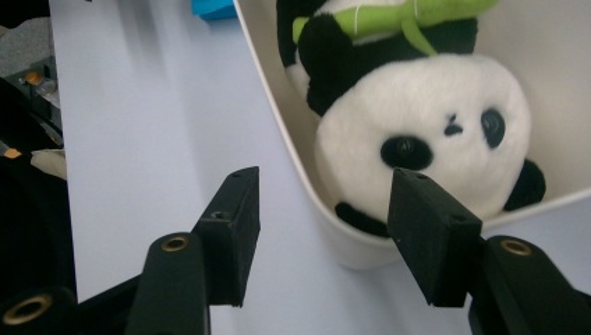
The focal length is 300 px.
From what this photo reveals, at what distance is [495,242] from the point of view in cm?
6.6

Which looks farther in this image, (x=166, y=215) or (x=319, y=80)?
(x=166, y=215)

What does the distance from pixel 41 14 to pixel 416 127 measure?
1.639 m

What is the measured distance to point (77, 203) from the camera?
0.287 meters

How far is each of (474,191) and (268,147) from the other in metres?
0.177

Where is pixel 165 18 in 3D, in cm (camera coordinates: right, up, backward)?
(-16.4, 18.7, -38.0)

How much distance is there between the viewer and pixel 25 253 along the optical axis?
32.8cm

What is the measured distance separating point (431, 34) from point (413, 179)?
5.16 inches

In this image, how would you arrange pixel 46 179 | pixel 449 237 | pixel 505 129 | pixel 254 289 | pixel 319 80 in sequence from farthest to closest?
pixel 46 179 > pixel 254 289 > pixel 319 80 > pixel 505 129 > pixel 449 237

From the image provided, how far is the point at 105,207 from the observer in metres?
0.282

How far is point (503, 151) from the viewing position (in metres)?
0.172

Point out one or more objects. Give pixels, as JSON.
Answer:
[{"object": "bin wall", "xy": [305, 170]}]

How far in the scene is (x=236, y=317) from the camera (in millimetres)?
233

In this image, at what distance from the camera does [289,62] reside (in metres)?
0.241

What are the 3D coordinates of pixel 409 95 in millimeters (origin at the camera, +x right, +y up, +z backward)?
(65, 41, -174)

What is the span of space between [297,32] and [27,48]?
1763 millimetres

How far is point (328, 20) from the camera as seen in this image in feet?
0.655

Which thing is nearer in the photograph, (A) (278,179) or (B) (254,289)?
(B) (254,289)
